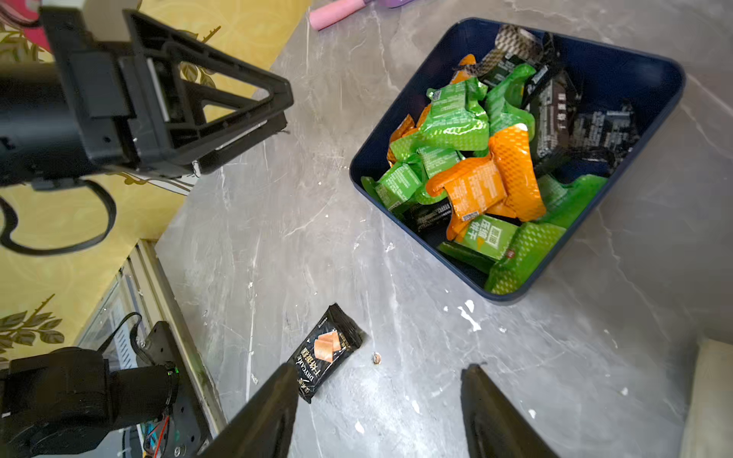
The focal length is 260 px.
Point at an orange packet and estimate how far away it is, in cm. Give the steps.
Pixel: (510, 140)
Opposite edges: (505, 128), (527, 220)
Size in the image = √((527 − 505)² + (220 − 128)²) = 95 px
Physical size ≈ 7.0 cm
Distance = focal length × physical size / size in the image = 260 × 7.0 / 95 = 19.2 cm
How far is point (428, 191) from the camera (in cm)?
21.7
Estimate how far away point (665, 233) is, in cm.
18.6
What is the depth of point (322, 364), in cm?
25.9
